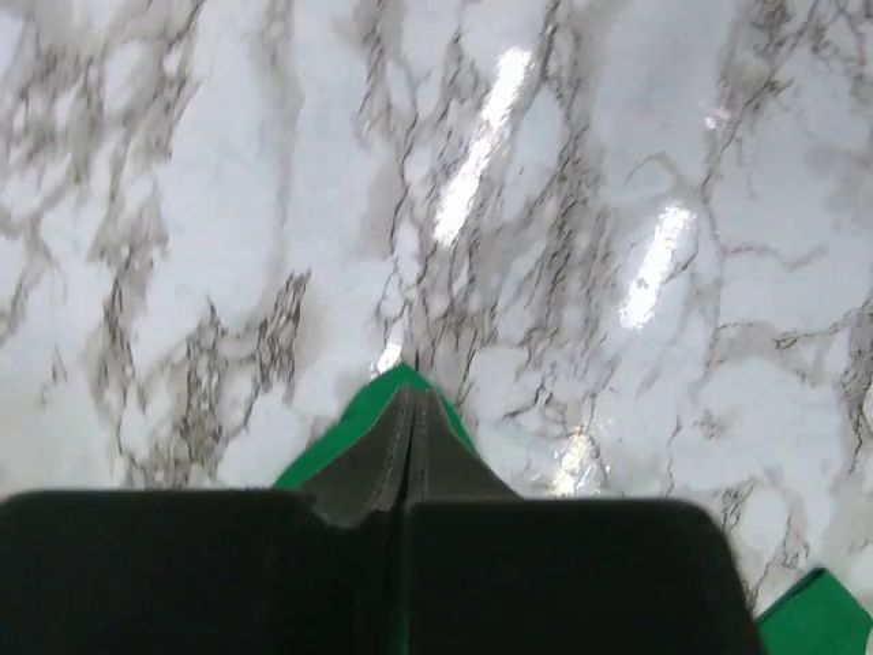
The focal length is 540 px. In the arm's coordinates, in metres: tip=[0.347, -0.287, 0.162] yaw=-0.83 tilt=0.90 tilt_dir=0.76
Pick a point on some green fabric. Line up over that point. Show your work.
Green fabric: at (816, 620)
Going straight down, the gripper lands at: (434, 376)
Error right in the picture ≈ 0.207 m
Error up in the picture ≈ -0.134 m
Picture right, in the arm's axes = (cos(yaw), sin(yaw)) = (cos(-0.83), sin(-0.83)) = (0.675, -0.738)
Picture up, in the arm's axes = (-sin(yaw), cos(yaw)) = (0.738, 0.675)
Move = error right * picture right + error up * picture up = 0.207 * (0.675, -0.738) + (-0.134) * (0.738, 0.675) = (0.041, -0.243) m
Target = tip + move = (0.347, -0.287) + (0.041, -0.243) = (0.388, -0.530) m
Length of the move = sqrt(0.041^2 + (-0.243)^2) = 0.246 m
Lined up before the move (within 0.02 m)? 0.246 >= 0.02, so no
